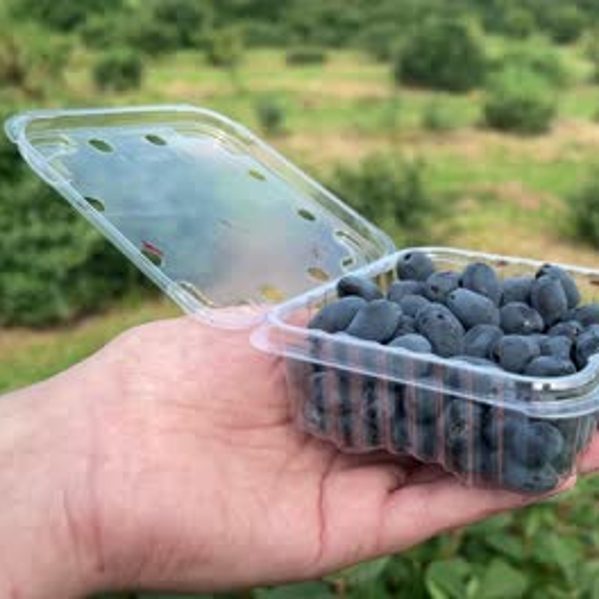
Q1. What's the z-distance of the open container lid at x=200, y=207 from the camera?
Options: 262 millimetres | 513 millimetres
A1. 513 millimetres

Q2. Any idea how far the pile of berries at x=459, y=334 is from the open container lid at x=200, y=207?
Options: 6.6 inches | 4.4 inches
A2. 4.4 inches

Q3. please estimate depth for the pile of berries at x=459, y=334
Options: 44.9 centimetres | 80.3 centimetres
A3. 44.9 centimetres

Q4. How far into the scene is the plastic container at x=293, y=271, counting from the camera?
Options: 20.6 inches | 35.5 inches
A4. 20.6 inches

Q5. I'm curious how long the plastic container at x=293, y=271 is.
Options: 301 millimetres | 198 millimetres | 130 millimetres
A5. 198 millimetres

